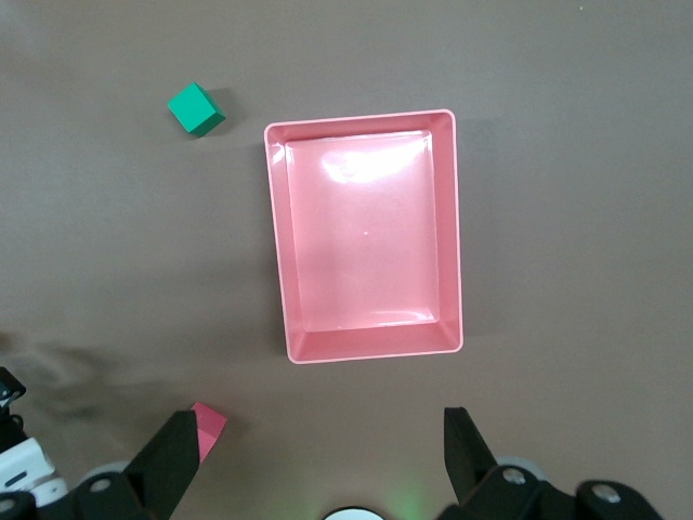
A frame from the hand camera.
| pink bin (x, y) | (x=450, y=233) |
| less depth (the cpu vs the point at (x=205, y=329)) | can't see any cpu |
